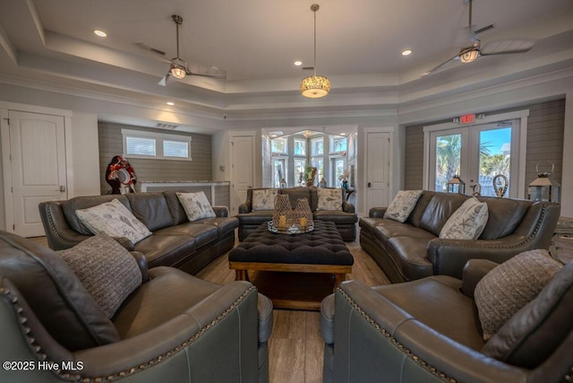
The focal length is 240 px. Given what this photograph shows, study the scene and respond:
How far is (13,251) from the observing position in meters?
0.62

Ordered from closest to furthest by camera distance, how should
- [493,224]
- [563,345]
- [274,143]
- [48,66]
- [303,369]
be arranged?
1. [563,345]
2. [303,369]
3. [493,224]
4. [48,66]
5. [274,143]

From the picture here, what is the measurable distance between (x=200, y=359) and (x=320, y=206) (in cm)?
386

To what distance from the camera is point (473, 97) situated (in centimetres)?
486

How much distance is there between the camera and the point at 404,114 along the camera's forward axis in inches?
231

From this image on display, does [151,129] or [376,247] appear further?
[151,129]

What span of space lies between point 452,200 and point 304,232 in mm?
1717

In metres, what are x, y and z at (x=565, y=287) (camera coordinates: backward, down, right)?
(-0.59, 0.23, 0.68)

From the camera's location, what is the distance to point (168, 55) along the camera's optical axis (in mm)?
4312

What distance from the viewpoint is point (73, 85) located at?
14.5 ft

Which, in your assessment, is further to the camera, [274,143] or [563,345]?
[274,143]

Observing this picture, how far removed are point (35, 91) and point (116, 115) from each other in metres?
1.19

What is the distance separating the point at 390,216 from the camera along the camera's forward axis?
3.48 m

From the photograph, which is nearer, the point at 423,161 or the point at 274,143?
the point at 423,161

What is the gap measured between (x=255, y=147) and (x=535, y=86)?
5616mm

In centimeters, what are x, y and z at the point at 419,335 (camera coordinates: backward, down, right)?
(-73, 43, 40)

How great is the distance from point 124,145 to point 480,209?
6.74 metres

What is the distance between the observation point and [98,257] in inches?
42.4

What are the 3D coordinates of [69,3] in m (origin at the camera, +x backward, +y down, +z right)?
(-3.03, -2.34, -2.70)

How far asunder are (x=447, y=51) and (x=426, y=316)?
15.9 feet

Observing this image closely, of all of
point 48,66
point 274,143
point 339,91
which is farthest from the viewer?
point 274,143

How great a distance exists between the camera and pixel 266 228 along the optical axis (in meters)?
2.96

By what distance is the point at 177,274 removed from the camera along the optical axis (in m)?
1.52
